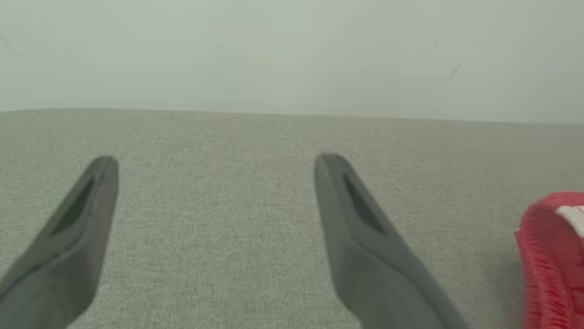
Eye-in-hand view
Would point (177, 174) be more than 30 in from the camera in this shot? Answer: No.
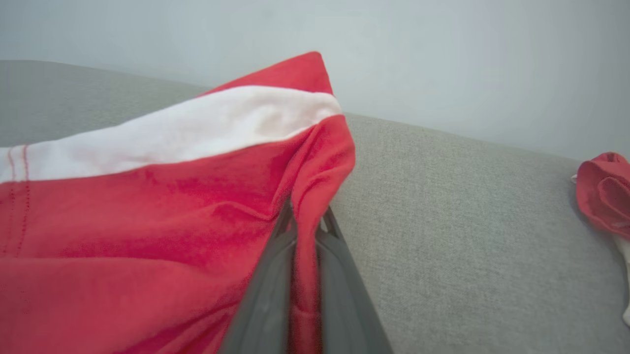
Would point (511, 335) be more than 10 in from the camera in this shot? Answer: No.
